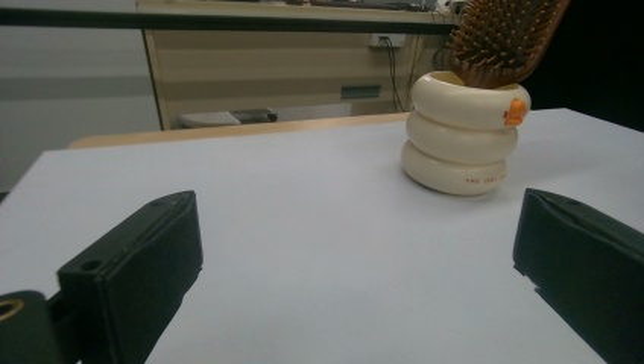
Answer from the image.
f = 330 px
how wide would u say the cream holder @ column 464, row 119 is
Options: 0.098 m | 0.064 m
0.098 m
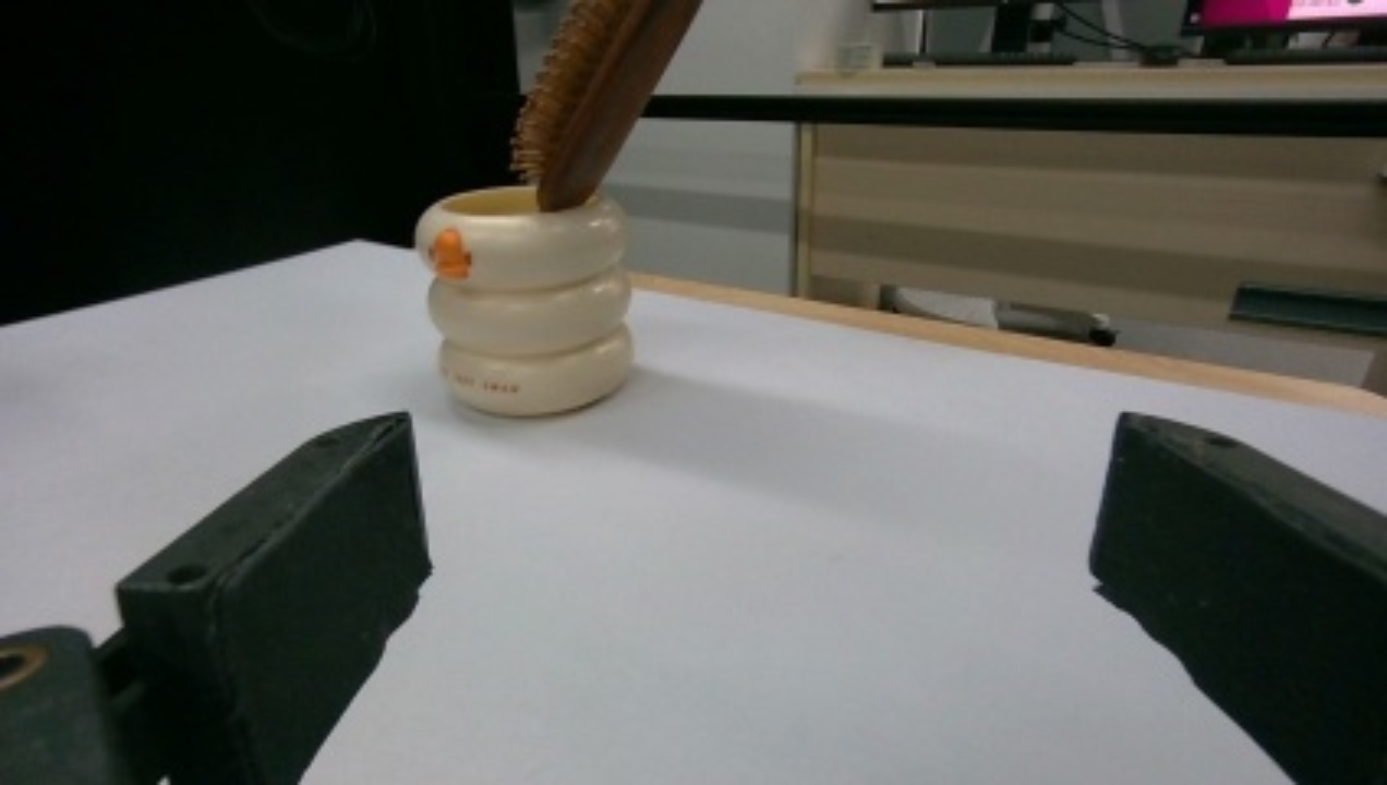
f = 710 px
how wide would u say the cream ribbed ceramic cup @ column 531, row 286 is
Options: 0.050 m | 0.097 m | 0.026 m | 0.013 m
0.097 m
